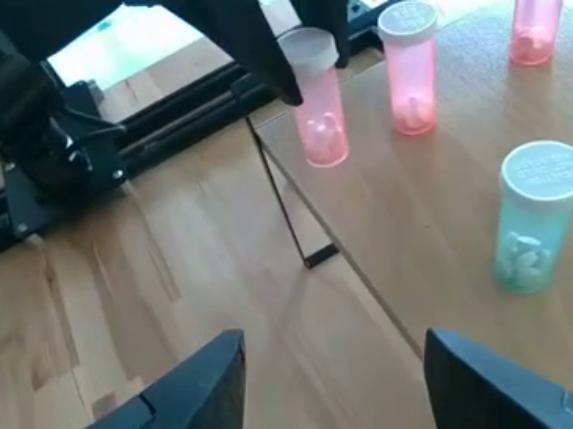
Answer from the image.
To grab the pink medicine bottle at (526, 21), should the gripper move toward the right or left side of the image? right
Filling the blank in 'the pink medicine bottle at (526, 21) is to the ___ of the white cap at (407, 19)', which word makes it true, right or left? right
